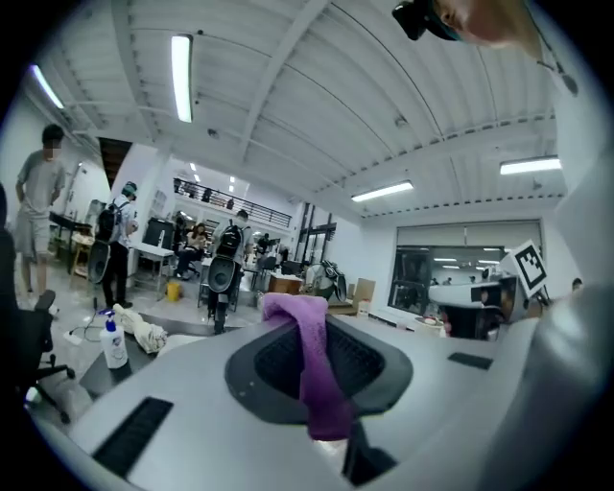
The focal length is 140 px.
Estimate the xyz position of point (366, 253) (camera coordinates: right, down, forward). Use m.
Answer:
(1.668, 0.238, 4.134)

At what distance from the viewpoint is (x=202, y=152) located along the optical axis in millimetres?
2093

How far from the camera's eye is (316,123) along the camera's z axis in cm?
152.7

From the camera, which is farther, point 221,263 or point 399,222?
point 399,222

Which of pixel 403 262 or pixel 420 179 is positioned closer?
pixel 420 179

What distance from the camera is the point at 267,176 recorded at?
2.807m

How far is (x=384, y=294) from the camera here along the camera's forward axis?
136.75 inches

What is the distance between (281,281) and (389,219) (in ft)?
10.807

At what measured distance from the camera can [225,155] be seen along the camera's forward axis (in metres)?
2.318

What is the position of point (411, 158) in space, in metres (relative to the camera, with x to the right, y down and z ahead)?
(1.418, -1.220, 1.607)

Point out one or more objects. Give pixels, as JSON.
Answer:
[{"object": "cloth", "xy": [317, 373]}]

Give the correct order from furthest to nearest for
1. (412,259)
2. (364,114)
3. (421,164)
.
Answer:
(412,259), (421,164), (364,114)

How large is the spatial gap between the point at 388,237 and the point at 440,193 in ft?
5.908

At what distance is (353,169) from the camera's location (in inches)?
90.68

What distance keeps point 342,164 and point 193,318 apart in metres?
3.298

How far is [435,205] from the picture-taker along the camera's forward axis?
8.528ft

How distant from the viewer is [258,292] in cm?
287.4

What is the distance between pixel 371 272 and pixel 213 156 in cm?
464.9
